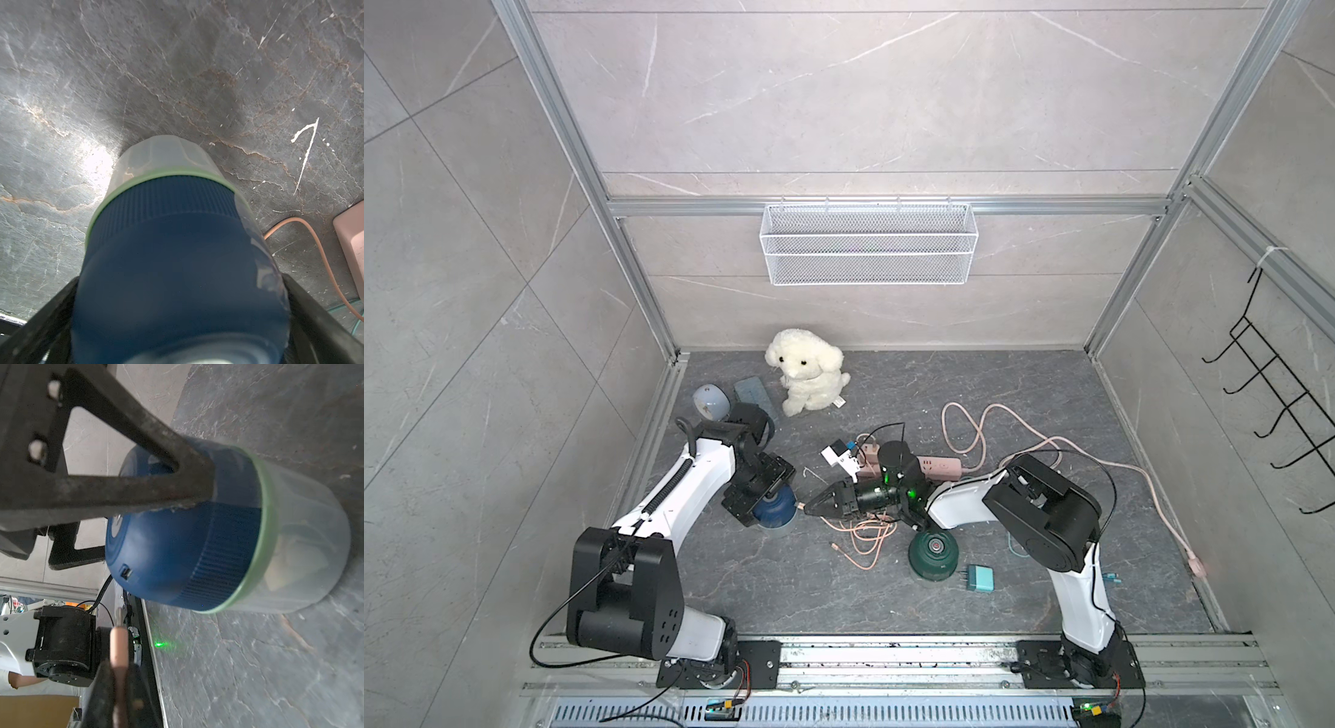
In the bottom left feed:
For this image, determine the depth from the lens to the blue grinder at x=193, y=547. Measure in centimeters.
10
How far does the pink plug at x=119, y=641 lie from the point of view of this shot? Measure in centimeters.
9
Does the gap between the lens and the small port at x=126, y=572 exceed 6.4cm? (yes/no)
Yes.
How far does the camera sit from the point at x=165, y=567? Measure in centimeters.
10
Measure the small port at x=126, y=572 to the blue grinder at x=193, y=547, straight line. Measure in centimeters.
3
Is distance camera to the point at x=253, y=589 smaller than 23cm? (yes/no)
Yes.
